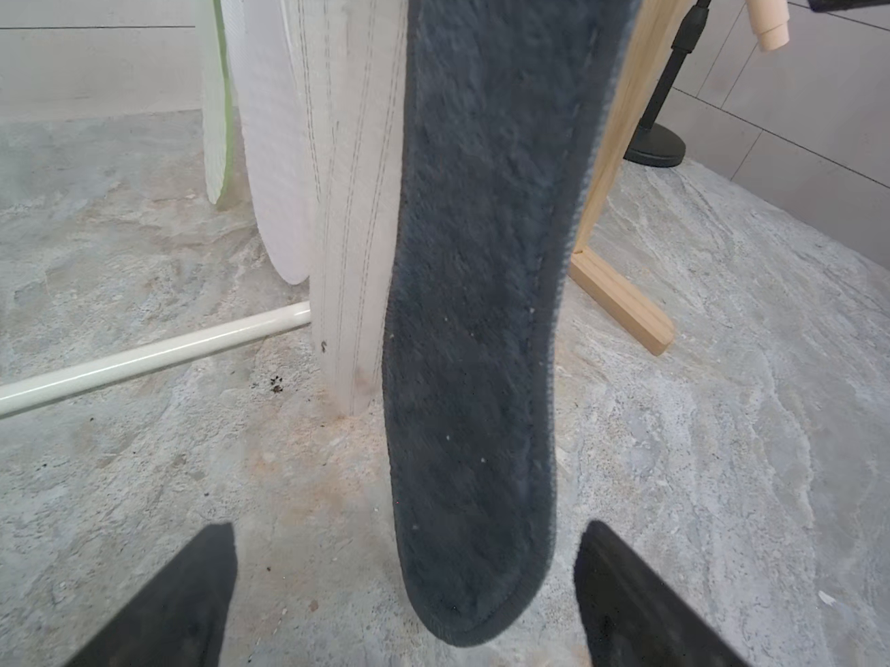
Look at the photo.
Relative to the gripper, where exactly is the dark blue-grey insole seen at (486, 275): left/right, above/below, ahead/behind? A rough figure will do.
Right 2 centimeters / up 4 centimeters / forward 3 centimeters.
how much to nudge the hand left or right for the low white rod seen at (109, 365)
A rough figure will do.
Left 15 centimeters.
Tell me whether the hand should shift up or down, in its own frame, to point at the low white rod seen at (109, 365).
Down.
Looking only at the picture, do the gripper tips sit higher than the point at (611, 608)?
Yes.
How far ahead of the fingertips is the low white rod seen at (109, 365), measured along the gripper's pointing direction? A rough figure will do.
13 centimeters.
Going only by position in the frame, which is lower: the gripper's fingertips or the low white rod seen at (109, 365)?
The gripper's fingertips.
